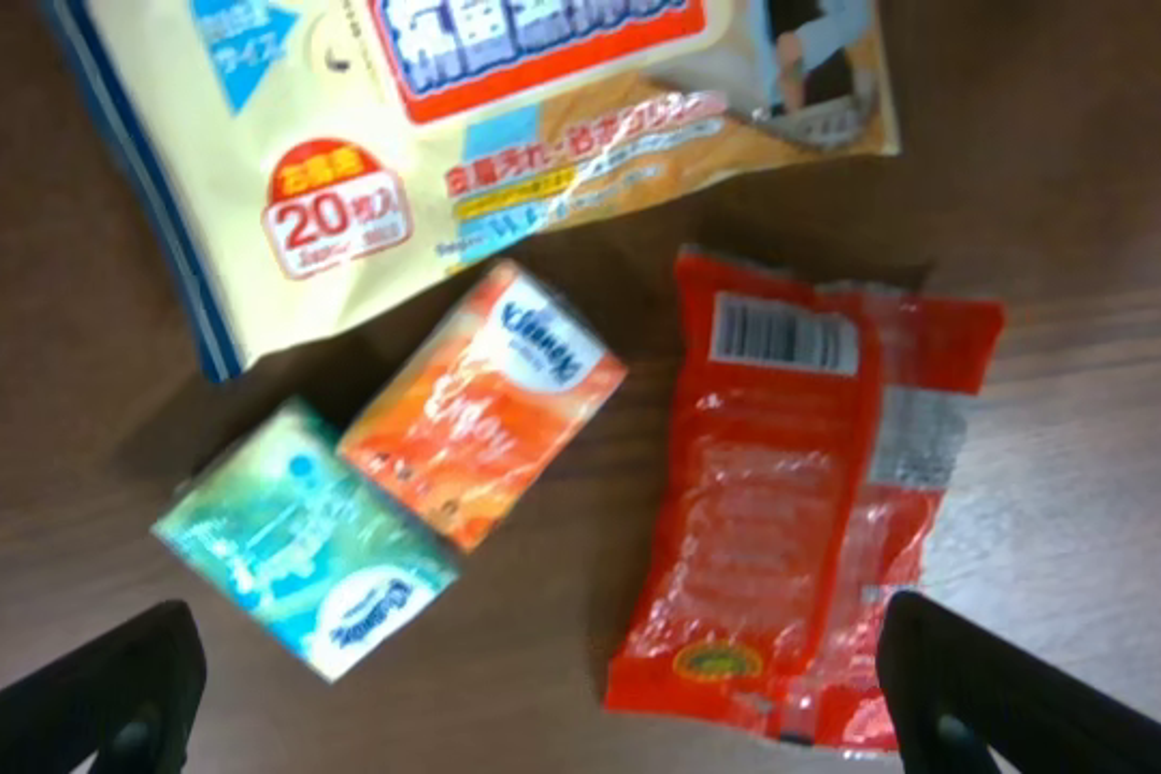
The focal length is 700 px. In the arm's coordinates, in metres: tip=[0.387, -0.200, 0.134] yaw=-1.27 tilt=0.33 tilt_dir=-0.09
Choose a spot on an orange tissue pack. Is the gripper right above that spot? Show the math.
Orange tissue pack: at (482, 405)
Where the gripper would land: (492, 441)
Offset right in the picture ≈ -0.003 m
Offset up in the picture ≈ 0.011 m
Picture right, in the arm's axes = (cos(yaw), sin(yaw)) = (cos(-1.27), sin(-1.27)) = (0.296, -0.955)
Picture up, in the arm's axes = (-sin(yaw), cos(yaw)) = (0.955, 0.296)
Move = offset right × picture right + offset up × picture up = -0.003 × (0.296, -0.955) + 0.011 × (0.955, 0.296) = (0.010, 0.006) m
New position = tip + move = (0.387, -0.200) + (0.010, 0.006) = (0.397, -0.194) m
Length of the move = √(0.010² + 0.006²) = 0.012 m
Lined up (within 0.02 m)? 0.012 < 0.02, so yes
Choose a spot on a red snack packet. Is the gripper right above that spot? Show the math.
Red snack packet: at (803, 506)
Where the gripper would land: (492, 441)
Offset right in the picture ≈ 0.096 m
Offset up in the picture ≈ -0.020 m
Picture right, in the arm's axes = (cos(yaw), sin(yaw)) = (cos(-1.27), sin(-1.27)) = (0.296, -0.955)
Picture up, in the arm's axes = (-sin(yaw), cos(yaw)) = (0.955, 0.296)
Move = offset right × picture right + offset up × picture up = 0.096 × (0.296, -0.955) + (-0.020) × (0.955, 0.296) = (0.009, -0.098) m
New position = tip + move = (0.387, -0.200) + (0.009, -0.098) = (0.396, -0.298) m
Length of the move = √(0.009² + (-0.098)²) = 0.098 m
Lined up (within 0.02 m)? 0.098 ≥ 0.02, so no
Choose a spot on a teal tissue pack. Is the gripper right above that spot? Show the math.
Teal tissue pack: at (310, 564)
Where the gripper would land: (492, 441)
Offset right in the picture ≈ -0.053 m
Offset up in the picture ≈ -0.036 m
Picture right, in the arm's axes = (cos(yaw), sin(yaw)) = (cos(-1.27), sin(-1.27)) = (0.296, -0.955)
Picture up, in the arm's axes = (-sin(yaw), cos(yaw)) = (0.955, 0.296)
Move = offset right × picture right + offset up × picture up = -0.053 × (0.296, -0.955) + (-0.036) × (0.955, 0.296) = (-0.050, 0.040) m
New position = tip + move = (0.387, -0.200) + (-0.050, 0.040) = (0.337, -0.160) m
Length of the move = √((-0.050)² + 0.040²) = 0.064 m
Lined up (within 0.02 m)? 0.064 ≥ 0.02, so no
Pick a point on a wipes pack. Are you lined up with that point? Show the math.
Wipes pack: at (504, 151)
Where the gripper would land: (492, 441)
Offset right in the picture ≈ 0.004 m
Offset up in the picture ≈ 0.083 m
Picture right, in the arm's axes = (cos(yaw), sin(yaw)) = (cos(-1.27), sin(-1.27)) = (0.296, -0.955)
Picture up, in the arm's axes = (-sin(yaw), cos(yaw)) = (0.955, 0.296)
Move = offset right × picture right + offset up × picture up = 0.004 × (0.296, -0.955) + 0.083 × (0.955, 0.296) = (0.080, 0.021) m
New position = tip + move = (0.387, -0.200) + (0.080, 0.021) = (0.467, -0.179) m
Length of the move = √(0.080² + 0.021²) = 0.083 m
Lined up (within 0.02 m)? 0.083 ≥ 0.02, so no
